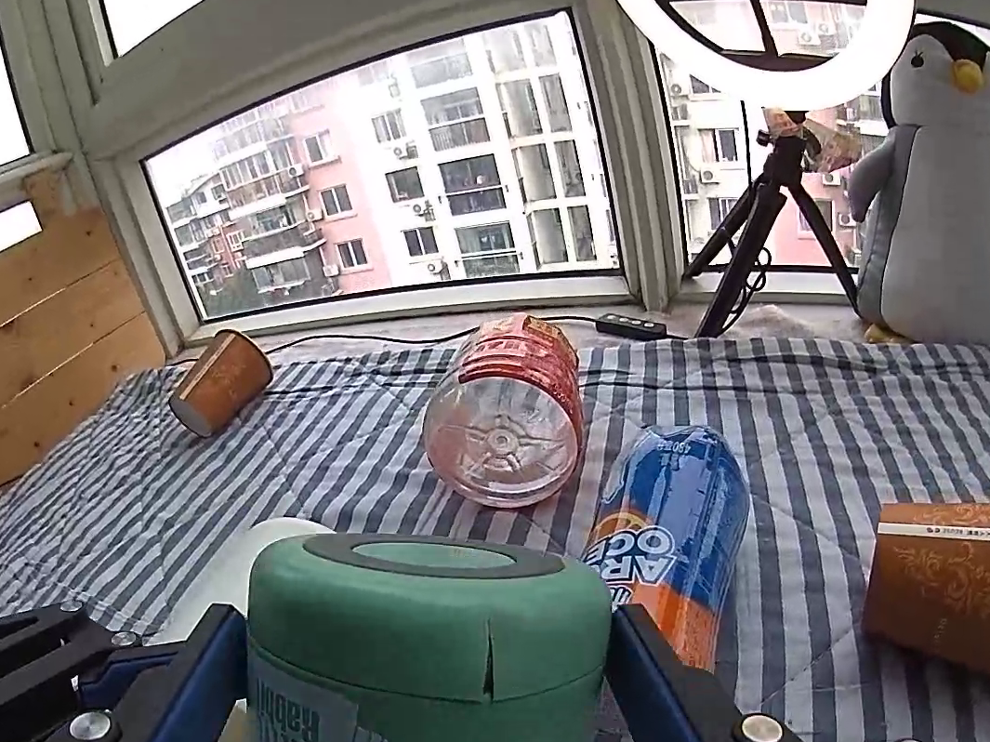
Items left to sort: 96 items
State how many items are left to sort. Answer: 96 items
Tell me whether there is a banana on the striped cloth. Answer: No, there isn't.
Longest side of the small brown paper cup @ <221, 381> — how long? Answer: Approximately 101 millimeters.
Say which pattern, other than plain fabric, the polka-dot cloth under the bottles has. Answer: Stripes
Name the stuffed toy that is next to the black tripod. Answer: A penguin.
